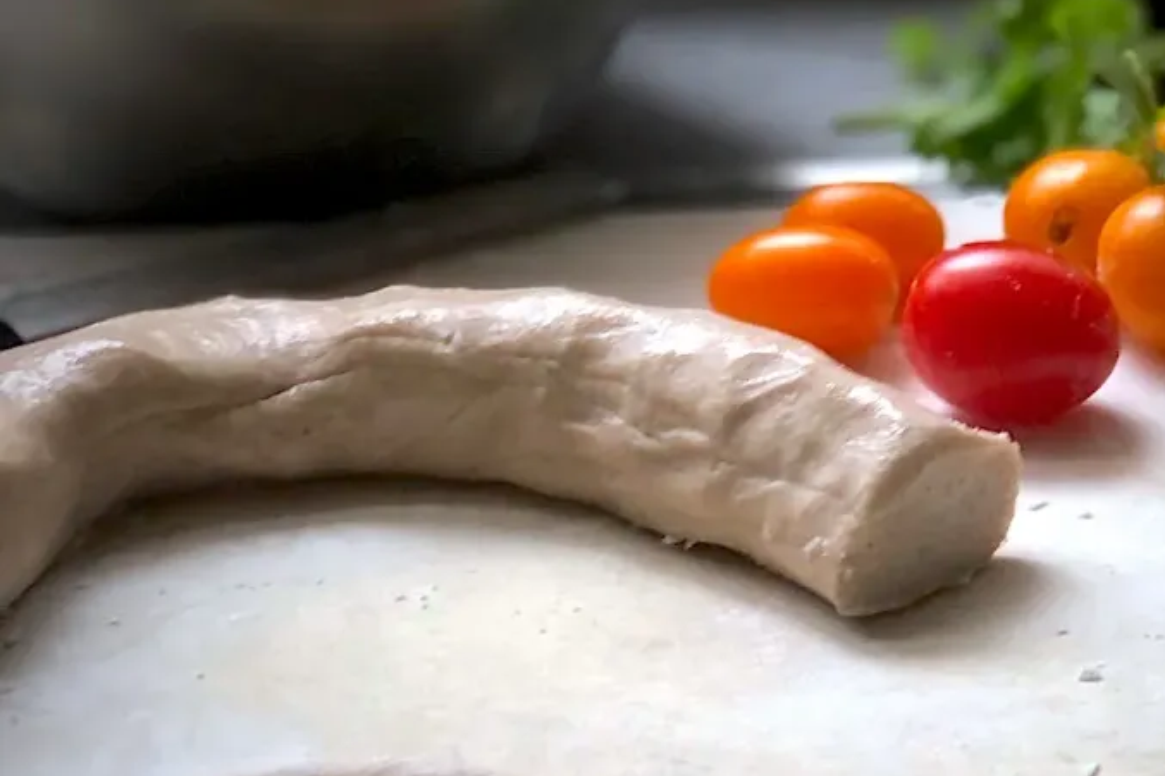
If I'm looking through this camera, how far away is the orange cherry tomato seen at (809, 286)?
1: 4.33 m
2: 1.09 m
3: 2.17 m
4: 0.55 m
4
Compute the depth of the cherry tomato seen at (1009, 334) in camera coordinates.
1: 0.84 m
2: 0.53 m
2
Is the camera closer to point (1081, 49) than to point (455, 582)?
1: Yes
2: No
2
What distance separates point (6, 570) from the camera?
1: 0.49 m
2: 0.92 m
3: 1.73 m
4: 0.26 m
1
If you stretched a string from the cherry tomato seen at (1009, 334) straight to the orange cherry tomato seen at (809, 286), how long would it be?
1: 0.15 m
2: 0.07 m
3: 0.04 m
3
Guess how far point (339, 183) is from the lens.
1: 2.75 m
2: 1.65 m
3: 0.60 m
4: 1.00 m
3
